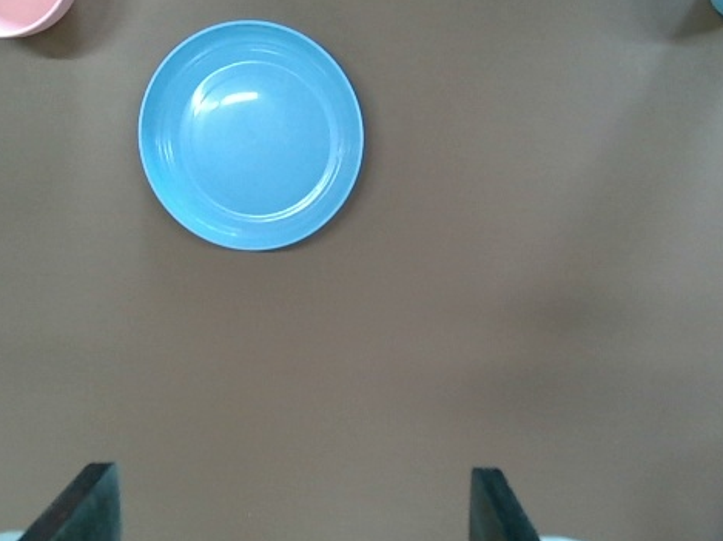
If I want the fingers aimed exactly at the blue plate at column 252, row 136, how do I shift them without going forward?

6.5 centimeters to the left, 13.1 centimeters up

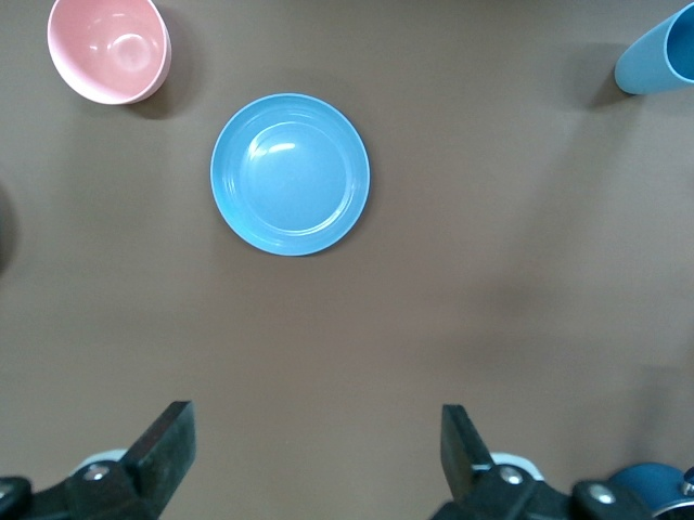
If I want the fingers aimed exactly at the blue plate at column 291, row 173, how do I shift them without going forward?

6.1 centimeters to the left, 12.8 centimeters up

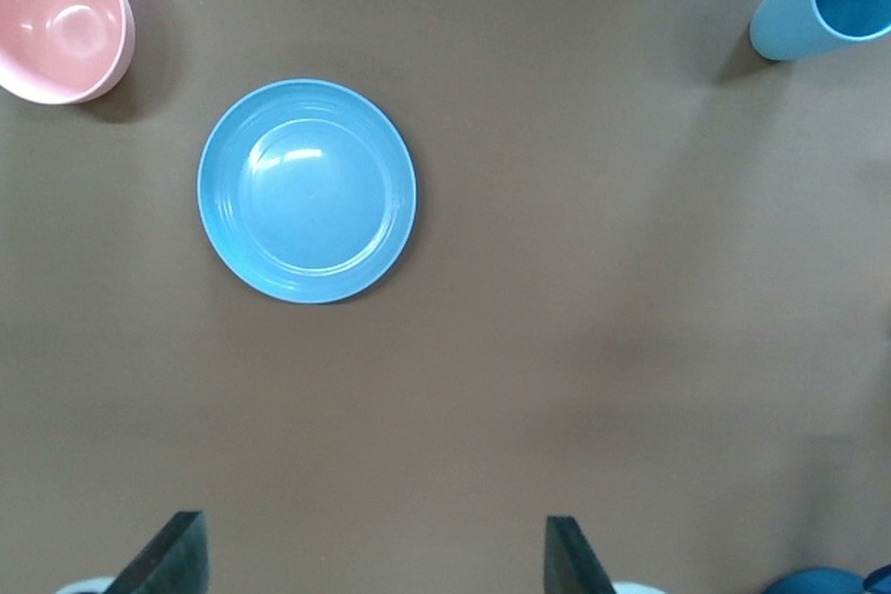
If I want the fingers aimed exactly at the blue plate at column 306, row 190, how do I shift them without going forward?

9.1 centimeters to the left, 13.6 centimeters up

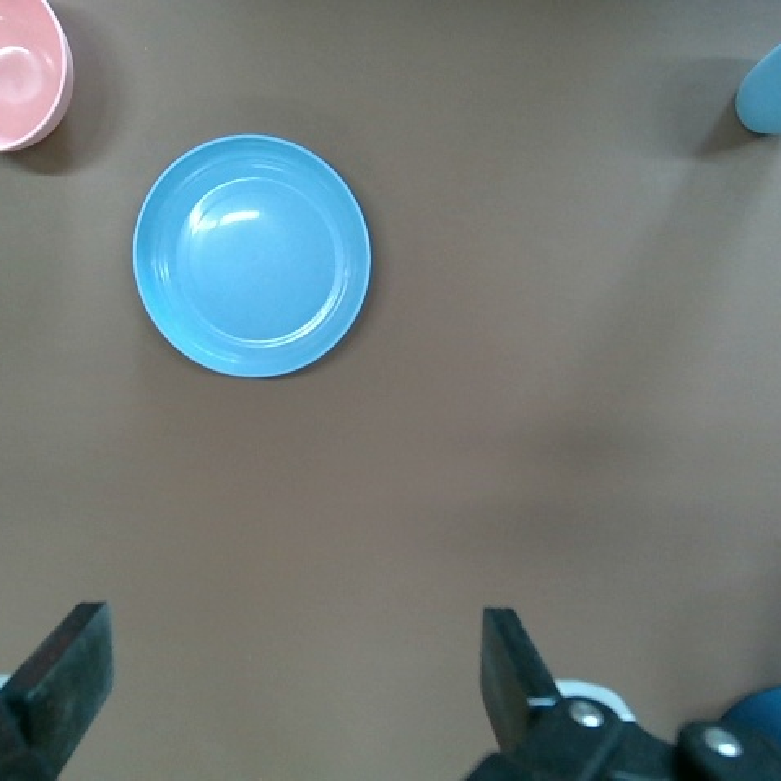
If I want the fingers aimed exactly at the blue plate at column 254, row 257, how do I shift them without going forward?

6.2 centimeters to the left, 13.1 centimeters up

